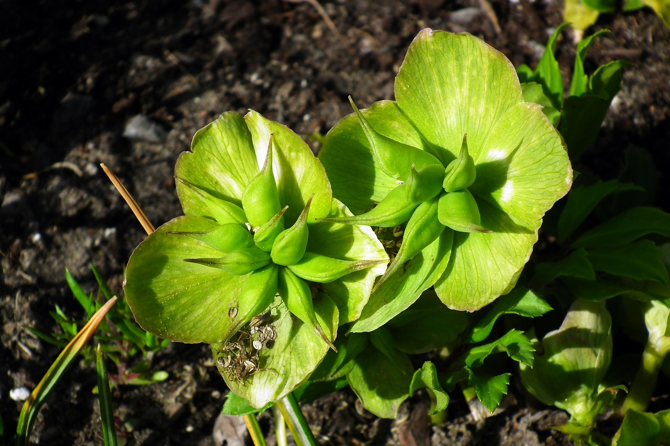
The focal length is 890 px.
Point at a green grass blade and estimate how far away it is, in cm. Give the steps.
Position in the image: (56, 375)
Edge pixels: (16, 445), (112, 297)
Size in the image = sqrt((112 - 16)^2 + (445 - 297)^2) = 176 px
True size ≈ 4.8 cm
Depth = focal length * true size / size in the image = 890 * 4.8 / 176 = 24.3 cm
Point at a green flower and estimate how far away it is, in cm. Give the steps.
Position in the image: (447, 176)
Edge pixels: (439, 297), (464, 34)
Size in the image = sqrt((464 - 439)^2 + (297 - 34)^2) = 264 px
True size ≈ 6.0 cm
Depth = focal length * true size / size in the image = 890 * 6.0 / 264 = 20.2 cm
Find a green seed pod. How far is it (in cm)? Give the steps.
Position in the image: (327, 267)
Edge pixels: (289, 269), (386, 260)
Size in the image = sqrt((386 - 289)^2 + (269 - 260)^2) = 97 px
True size ≈ 2.1 cm
Depth = focal length * true size / size in the image = 890 * 2.1 / 97 = 19.3 cm
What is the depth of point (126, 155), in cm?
31.0
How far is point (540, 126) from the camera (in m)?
0.190
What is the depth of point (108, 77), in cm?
32.4
